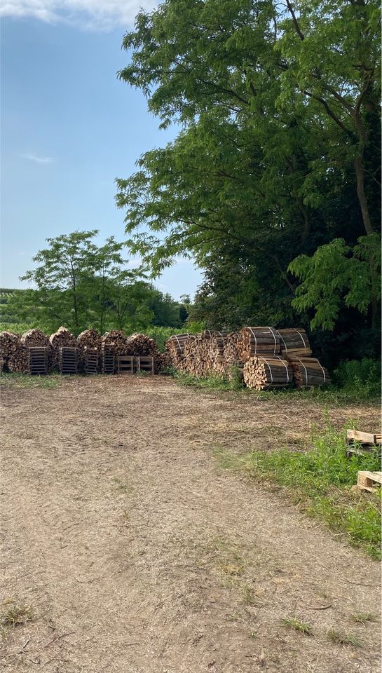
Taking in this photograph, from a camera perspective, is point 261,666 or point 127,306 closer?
point 261,666

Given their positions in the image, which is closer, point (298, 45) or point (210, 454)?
point (210, 454)

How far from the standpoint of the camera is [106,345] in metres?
17.2

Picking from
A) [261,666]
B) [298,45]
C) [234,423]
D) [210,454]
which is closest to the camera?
[261,666]

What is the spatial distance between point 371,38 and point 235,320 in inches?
302

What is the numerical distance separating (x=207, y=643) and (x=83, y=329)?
70.8ft

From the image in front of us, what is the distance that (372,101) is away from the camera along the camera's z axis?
13117 millimetres

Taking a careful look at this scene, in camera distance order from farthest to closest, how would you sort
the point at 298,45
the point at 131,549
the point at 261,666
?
the point at 298,45, the point at 131,549, the point at 261,666

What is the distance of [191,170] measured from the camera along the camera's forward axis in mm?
13438

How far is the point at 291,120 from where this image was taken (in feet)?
41.8

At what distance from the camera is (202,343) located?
47.7 feet

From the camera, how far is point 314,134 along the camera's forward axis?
13.6m

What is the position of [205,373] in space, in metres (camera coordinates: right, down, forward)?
(0.40, 1.05, 14.42)

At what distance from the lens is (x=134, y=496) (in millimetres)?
4742

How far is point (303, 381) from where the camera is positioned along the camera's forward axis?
38.6 ft

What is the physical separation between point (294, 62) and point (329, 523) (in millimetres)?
11130

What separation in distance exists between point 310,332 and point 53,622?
11414 millimetres

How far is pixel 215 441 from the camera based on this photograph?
6.92m

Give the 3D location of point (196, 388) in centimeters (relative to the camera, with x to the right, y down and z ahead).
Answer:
(14, 133, 1289)

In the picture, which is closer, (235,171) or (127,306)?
(235,171)

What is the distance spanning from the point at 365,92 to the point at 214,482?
1099cm

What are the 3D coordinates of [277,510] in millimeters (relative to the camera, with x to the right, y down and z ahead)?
(750, 1497, 4379)

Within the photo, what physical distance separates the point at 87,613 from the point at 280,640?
1.10m
